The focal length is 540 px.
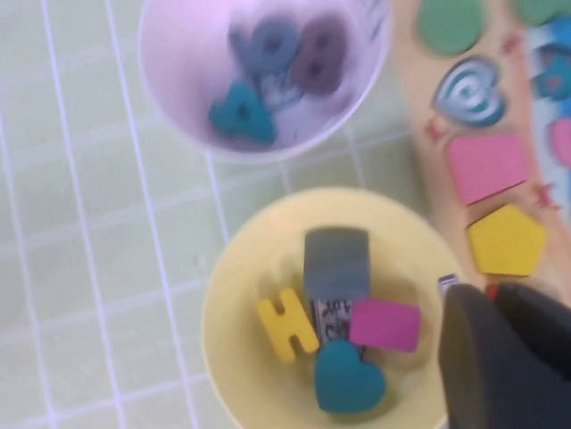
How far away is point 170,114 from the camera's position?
27.6 cm

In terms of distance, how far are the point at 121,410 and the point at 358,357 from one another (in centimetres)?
13.3

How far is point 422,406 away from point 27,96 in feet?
0.957

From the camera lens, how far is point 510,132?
280 millimetres

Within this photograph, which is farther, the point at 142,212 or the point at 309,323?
the point at 142,212

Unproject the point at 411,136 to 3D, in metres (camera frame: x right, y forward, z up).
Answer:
(0.073, 0.295, 0.046)

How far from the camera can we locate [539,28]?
0.285m

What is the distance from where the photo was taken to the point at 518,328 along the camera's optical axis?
97 mm

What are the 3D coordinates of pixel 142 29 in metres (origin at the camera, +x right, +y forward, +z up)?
(-0.070, 0.280, 0.098)

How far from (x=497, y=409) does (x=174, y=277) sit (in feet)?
0.848

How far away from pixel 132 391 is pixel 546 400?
0.882 ft

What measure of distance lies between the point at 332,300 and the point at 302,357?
1.34 inches

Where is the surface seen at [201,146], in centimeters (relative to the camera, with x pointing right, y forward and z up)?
(-3.9, 27.0, 3.7)

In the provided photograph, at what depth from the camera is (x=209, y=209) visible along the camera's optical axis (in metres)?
0.309

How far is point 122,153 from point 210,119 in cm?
6.1

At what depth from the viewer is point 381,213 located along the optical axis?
26.0 cm

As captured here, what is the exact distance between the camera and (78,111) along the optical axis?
33.3 cm

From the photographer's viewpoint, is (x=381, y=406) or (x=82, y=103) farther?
(x=82, y=103)

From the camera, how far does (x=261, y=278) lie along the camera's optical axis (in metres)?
0.289

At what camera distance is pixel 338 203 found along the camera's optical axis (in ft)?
0.869

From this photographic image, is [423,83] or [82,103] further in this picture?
[82,103]
